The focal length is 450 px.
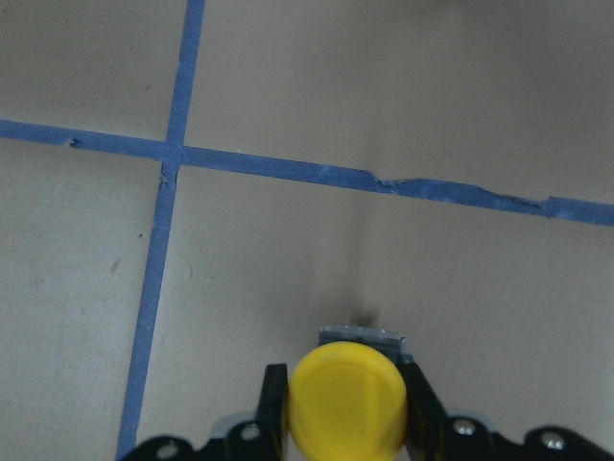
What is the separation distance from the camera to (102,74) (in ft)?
0.793

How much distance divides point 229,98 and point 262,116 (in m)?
0.020

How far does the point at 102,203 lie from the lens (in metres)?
0.241

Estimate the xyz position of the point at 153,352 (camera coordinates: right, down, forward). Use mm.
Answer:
(-82, 65, 236)

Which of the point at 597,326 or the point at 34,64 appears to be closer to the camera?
the point at 597,326

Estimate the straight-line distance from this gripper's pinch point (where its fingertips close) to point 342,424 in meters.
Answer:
0.020

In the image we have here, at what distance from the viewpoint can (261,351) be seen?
0.227 m

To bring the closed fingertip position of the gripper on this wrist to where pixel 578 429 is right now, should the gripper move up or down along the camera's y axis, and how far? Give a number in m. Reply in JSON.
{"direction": "down", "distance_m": 0.034}

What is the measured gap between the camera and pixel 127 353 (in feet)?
0.781

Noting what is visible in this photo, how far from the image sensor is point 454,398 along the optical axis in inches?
8.36

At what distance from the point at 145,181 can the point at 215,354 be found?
9.9cm

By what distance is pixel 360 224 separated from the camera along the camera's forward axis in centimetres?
22.0

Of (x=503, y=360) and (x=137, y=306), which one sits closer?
(x=503, y=360)

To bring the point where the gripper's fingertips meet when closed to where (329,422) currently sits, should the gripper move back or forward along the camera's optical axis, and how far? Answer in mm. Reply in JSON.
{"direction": "back", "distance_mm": 19}

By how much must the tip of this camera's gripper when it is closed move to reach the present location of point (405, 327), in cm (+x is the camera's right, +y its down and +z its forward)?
(3.5, -1.1, 5.6)

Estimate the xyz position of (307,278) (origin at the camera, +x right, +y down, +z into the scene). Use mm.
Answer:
(-1, 24, 224)

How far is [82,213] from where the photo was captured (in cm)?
24.3

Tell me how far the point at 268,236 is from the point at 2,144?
6.40 inches

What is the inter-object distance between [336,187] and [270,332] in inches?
3.17

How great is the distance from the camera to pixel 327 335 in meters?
0.198

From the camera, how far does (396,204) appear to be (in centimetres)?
21.7

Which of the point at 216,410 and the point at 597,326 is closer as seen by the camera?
the point at 597,326

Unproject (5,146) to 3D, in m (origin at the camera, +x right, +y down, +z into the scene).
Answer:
(-0.171, -0.047, 0.250)

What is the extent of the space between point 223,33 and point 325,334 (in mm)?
161

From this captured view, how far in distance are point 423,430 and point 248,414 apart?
0.431 feet
